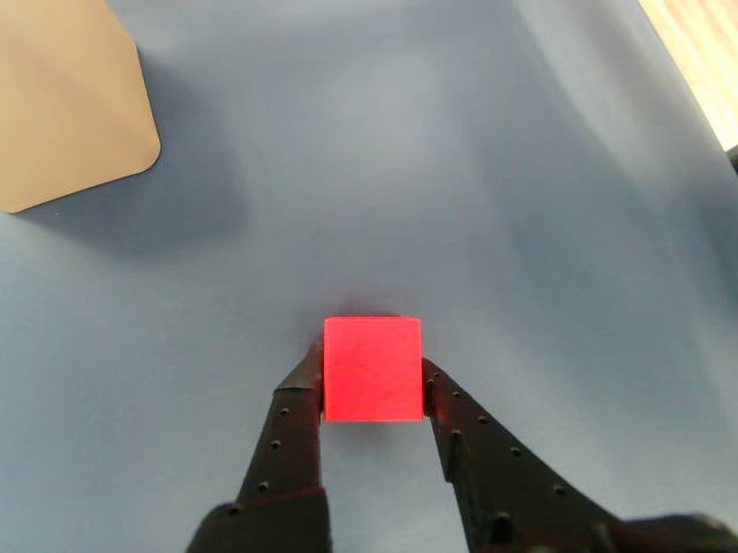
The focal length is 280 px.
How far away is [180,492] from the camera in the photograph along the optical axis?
0.128 metres

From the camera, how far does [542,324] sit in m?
0.156

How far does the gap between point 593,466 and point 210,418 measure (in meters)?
0.200

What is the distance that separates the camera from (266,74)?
0.151 meters

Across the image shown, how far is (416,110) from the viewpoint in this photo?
160 mm

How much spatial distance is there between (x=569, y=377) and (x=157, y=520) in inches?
8.43

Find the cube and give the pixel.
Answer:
(370, 369)

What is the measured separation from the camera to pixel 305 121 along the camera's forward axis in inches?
5.95

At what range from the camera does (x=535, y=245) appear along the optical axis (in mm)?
159

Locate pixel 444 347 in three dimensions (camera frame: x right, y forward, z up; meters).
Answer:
(0.044, 0.148, -0.037)

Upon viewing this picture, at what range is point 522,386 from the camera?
15.1 cm

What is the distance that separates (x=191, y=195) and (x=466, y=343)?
0.159 metres

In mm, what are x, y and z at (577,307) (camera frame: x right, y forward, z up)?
(121, 159, -17)

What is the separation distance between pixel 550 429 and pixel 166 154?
0.244 metres

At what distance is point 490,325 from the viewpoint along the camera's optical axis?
0.500ft
